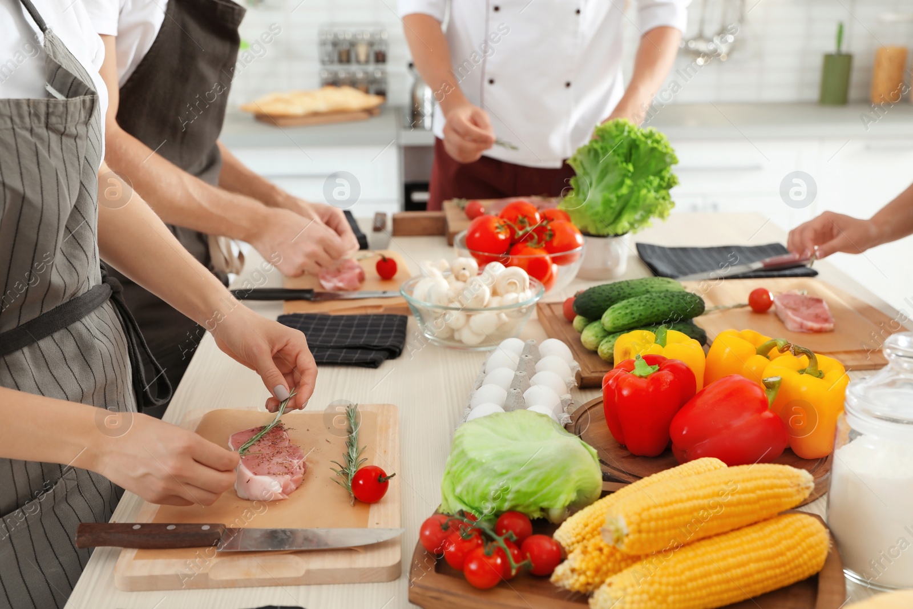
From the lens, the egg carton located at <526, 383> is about 53 inches away.
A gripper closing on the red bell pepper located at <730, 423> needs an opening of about 3 inches.
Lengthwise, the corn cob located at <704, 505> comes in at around 7 inches.
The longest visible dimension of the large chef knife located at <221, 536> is 12 inches.
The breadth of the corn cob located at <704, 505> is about 2 inches.
